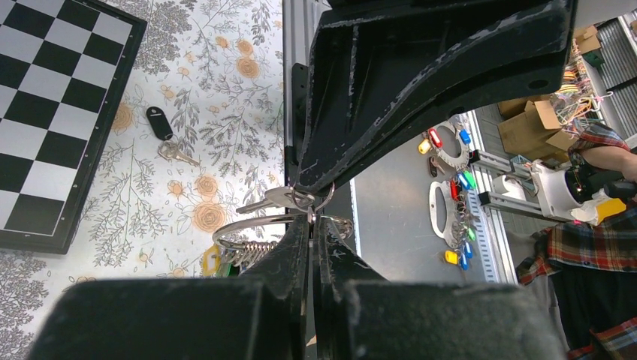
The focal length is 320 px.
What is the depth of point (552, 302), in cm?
100.4
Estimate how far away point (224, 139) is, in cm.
46.2
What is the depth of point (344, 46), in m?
0.157
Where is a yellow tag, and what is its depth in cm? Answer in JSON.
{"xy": [425, 145], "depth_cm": 71.3}
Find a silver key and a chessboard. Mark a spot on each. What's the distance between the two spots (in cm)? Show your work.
Silver key: pixel (169, 150), depth ≈ 41.5 cm
Chessboard: pixel (69, 39), depth ≈ 37.5 cm
Difference in the image plane ≈ 16.1 cm
Depth difference = 41.5 − 37.5 = 4.0 cm
Distance = √(difference in the image plane² + depth difference²) = √(16.1² + 4.0²) = 16.6 cm
